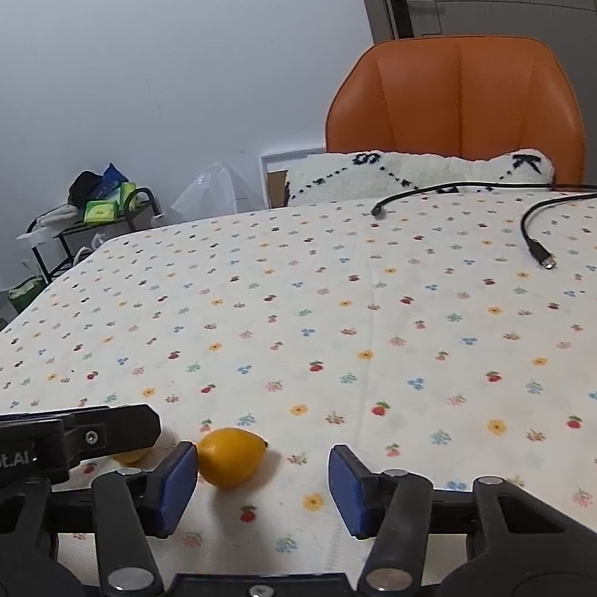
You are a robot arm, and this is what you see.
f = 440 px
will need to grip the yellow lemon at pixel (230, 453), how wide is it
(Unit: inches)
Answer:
Roughly 1.0 in
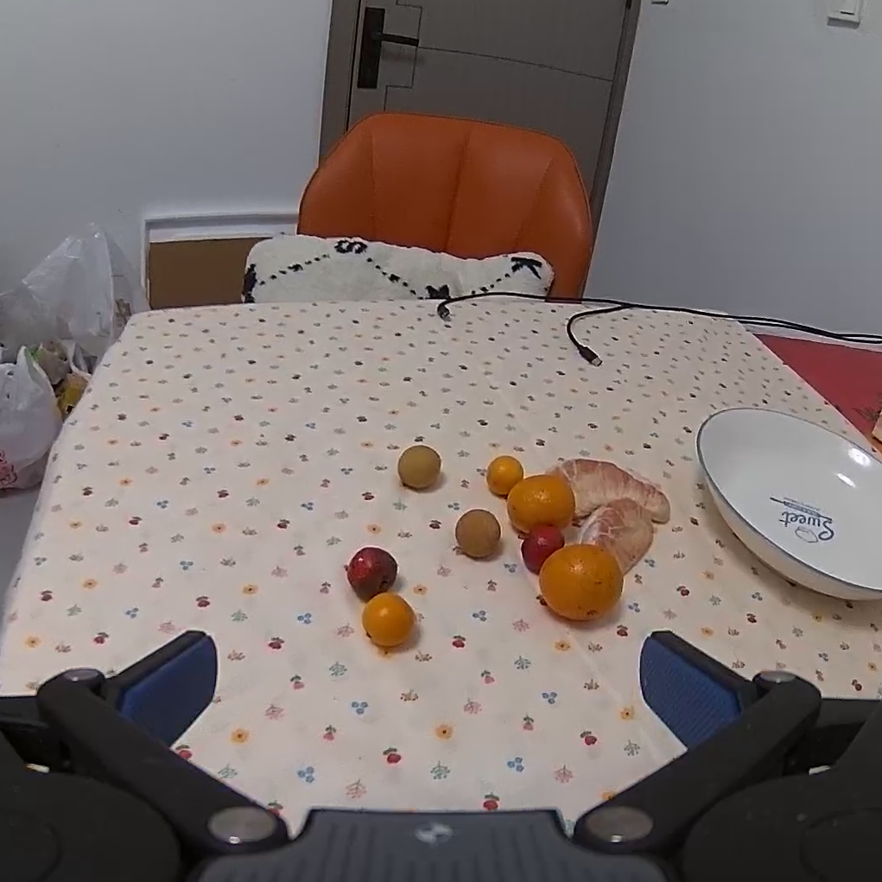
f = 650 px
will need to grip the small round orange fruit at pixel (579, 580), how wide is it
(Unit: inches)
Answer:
Roughly 1.7 in
